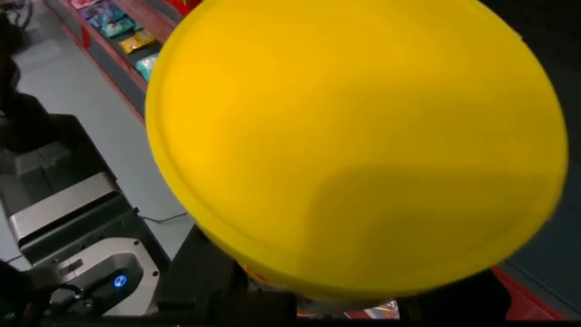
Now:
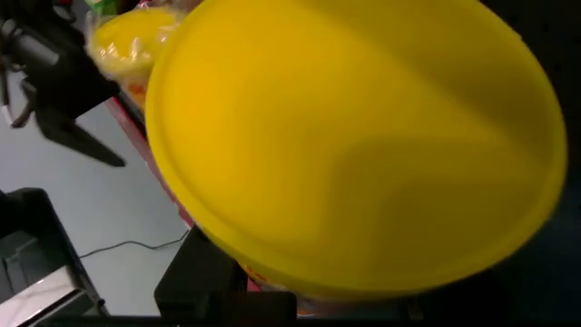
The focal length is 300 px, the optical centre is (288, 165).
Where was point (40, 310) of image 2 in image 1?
[82, 204]
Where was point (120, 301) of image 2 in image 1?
hidden
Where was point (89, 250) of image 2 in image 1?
hidden
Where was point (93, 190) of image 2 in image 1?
hidden
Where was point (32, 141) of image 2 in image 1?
hidden
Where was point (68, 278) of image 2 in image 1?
[106, 181]
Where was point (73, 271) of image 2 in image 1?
[109, 176]
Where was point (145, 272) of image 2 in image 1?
hidden
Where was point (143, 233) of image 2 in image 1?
[150, 206]
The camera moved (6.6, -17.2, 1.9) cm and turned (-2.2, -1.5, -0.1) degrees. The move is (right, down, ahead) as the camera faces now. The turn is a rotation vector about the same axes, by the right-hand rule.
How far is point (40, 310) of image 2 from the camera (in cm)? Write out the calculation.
Same point in image 1: (82, 204)
Lens distortion: small
Without the rotation = (82, 204) rotated by (2.2, 1.5, 0.1) degrees = (94, 191)
Parallax in y = 191 - 310 = -119 px
Pixels from centre = 191 - 165 = 26 px
Depth = (focal length * move down - pixels from centre * move ahead) / parallax = (300 * (-17.2) - 26 * 1.9) / (-119) = (-5160 - 49.4) / (-119) = -5209.4 / (-119) = 43.8 cm
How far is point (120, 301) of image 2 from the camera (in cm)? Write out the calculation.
Same point in image 1: hidden, so can't triangulate
Depth ≈ 118.0 cm
